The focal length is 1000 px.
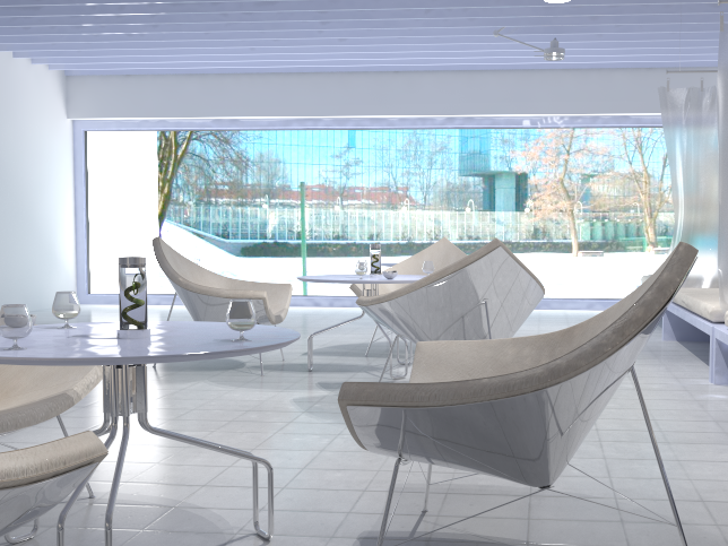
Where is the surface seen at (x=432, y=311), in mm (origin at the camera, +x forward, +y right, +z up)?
(4599, 315, -177)

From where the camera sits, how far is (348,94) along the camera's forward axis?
1051 cm

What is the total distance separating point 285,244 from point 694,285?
6.27m

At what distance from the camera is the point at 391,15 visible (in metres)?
7.91

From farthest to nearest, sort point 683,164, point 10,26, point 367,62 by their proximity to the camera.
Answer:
point 367,62
point 10,26
point 683,164

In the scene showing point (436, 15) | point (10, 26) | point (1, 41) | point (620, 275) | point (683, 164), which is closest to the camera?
point (683, 164)

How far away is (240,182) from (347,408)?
10742 millimetres

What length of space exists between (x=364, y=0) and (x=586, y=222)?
5215mm

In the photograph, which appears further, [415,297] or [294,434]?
[415,297]

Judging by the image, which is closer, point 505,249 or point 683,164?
point 505,249

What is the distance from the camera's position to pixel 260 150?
12.5 m

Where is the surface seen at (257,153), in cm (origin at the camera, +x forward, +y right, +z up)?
(1254, -131, 147)

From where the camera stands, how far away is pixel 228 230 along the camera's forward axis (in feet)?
41.5

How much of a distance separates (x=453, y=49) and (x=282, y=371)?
15.0 feet

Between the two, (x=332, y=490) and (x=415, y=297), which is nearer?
(x=332, y=490)

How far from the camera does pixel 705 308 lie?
17.8 ft

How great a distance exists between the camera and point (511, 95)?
402 inches

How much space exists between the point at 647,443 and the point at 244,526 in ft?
5.52

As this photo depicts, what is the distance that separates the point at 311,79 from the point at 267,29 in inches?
84.2

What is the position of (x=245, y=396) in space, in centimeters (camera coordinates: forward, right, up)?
(483, -56, -59)

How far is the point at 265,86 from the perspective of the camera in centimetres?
1066

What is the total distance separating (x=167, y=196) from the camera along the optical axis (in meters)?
12.8

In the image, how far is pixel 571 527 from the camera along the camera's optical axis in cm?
260
